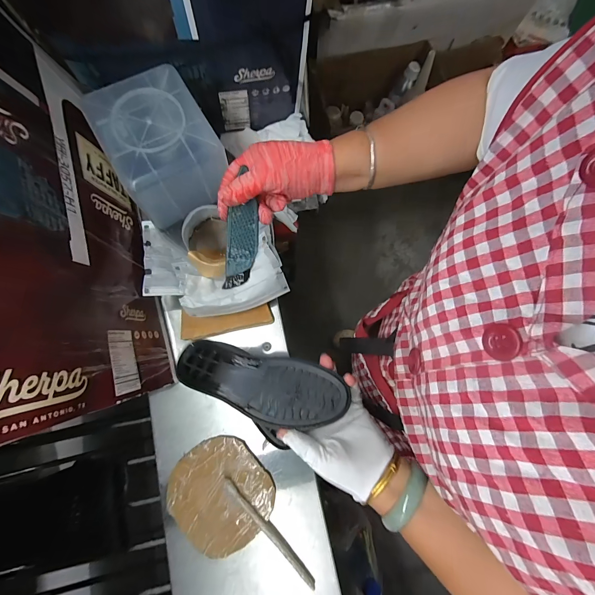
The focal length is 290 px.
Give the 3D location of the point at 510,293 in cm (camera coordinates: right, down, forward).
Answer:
(14.2, -0.3, 19.2)

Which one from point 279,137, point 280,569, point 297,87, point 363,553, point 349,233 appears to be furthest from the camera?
point 349,233

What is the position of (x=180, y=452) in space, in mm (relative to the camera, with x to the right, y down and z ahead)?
(-187, 250, 465)

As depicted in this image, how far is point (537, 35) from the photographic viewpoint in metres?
1.123

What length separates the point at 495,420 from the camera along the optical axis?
18.1 cm

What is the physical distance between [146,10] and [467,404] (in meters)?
0.513

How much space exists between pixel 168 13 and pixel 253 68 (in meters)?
0.120

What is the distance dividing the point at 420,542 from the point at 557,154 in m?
0.340

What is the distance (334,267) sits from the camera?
1.292 meters

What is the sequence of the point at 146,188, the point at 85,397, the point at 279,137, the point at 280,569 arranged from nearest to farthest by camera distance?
the point at 85,397, the point at 146,188, the point at 280,569, the point at 279,137

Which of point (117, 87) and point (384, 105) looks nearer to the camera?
point (117, 87)

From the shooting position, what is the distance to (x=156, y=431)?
1.572 ft

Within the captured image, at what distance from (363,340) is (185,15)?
458 mm

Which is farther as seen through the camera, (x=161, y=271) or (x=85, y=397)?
(x=161, y=271)

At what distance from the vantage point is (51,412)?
26.8cm

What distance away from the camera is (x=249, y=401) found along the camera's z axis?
33.4 centimetres

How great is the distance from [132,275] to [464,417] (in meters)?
0.473

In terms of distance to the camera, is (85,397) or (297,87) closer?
(85,397)

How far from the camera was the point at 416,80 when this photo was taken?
1.053m

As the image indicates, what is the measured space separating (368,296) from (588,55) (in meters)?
1.147

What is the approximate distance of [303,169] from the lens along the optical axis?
301mm

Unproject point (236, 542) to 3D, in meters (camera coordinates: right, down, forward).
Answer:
(-0.090, 0.363, 0.429)

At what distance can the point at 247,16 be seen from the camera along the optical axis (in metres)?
0.353
